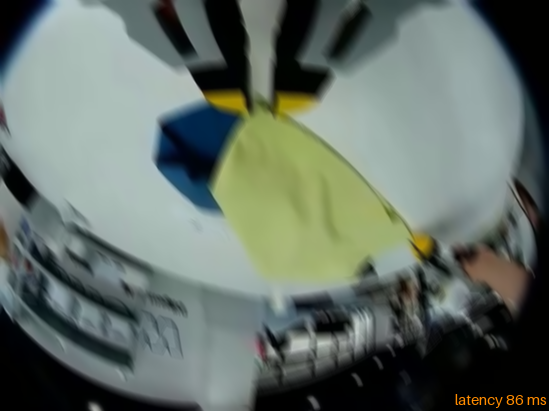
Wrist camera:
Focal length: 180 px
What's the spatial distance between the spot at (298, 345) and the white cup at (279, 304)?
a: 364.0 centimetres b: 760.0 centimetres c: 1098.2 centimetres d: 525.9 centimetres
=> a
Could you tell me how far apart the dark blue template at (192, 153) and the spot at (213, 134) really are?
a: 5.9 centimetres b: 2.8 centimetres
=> b
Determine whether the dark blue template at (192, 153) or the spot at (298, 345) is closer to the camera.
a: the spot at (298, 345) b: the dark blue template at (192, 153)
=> b
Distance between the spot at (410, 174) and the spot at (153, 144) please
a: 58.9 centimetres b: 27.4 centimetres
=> b
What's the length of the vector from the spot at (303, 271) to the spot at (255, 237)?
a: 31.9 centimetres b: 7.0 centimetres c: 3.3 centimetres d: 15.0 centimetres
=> d
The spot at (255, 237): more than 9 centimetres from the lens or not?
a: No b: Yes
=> b
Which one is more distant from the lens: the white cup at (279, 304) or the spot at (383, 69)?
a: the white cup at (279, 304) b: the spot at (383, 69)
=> a
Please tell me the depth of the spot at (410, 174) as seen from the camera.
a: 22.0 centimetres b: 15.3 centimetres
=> b
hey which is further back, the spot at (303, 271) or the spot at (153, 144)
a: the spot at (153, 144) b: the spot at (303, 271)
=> b
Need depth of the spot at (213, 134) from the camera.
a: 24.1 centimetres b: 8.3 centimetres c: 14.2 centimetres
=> c
